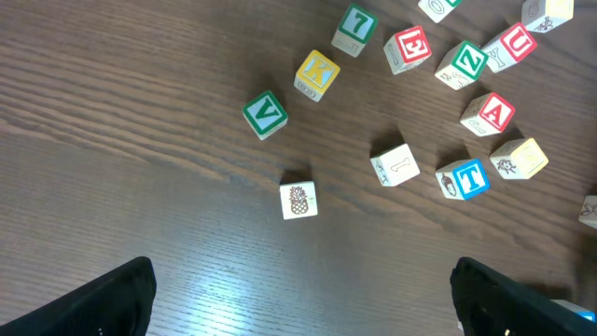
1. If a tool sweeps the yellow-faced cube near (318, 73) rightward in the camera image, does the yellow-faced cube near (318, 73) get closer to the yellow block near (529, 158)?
yes
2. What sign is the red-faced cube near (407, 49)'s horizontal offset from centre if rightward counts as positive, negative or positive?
positive
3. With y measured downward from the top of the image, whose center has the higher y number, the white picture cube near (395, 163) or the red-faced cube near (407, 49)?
the white picture cube
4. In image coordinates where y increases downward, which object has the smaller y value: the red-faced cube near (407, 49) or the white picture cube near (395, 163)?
the red-faced cube
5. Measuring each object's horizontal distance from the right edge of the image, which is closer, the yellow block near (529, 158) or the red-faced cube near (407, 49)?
the yellow block
